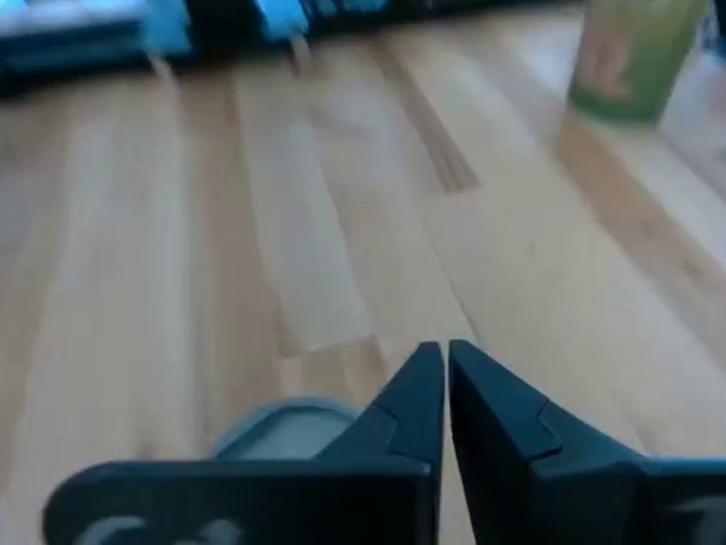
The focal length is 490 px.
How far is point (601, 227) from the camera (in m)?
0.27
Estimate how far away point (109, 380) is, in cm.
21.4
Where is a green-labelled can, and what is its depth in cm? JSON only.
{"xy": [640, 31], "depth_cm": 27.6}
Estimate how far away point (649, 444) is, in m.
0.19
